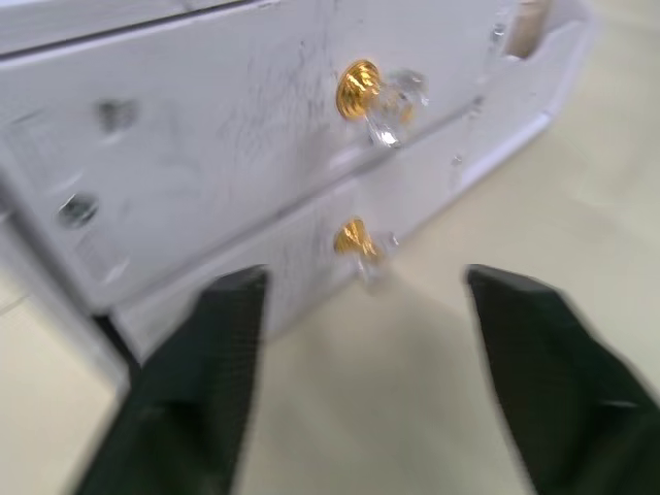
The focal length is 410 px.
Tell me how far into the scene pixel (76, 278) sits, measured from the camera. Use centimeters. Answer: 7.5cm or so.
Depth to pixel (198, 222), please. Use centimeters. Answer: Roughly 8.8cm from the viewpoint.
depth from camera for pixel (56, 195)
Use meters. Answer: About 0.065m.
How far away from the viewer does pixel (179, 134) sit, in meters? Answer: Around 0.074m.
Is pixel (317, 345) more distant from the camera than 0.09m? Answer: Yes
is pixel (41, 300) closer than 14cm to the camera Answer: Yes
